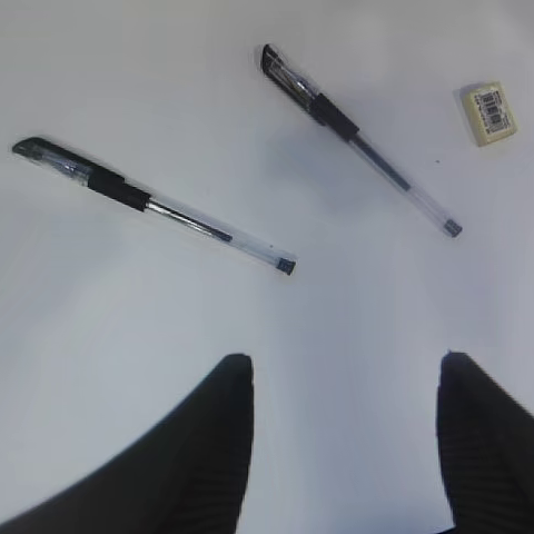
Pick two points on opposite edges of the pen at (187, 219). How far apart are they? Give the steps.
Physical size ≈ 14.9 cm
Edge pixels: (20, 142), (293, 269)
Size in the image = √((293 − 20)² + (269 − 142)²) = 301 px
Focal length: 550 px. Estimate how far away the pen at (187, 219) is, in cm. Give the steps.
Distance from the camera = focal length × physical size / size in the image = 550 × 14.9 / 301 = 27.2 cm
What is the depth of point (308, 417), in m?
0.30
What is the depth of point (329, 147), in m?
0.31
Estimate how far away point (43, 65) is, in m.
0.28
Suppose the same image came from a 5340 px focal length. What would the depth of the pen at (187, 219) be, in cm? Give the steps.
Distance from the camera = focal length × physical size / size in the image = 5340 × 14.9 / 301 = 264.3 cm
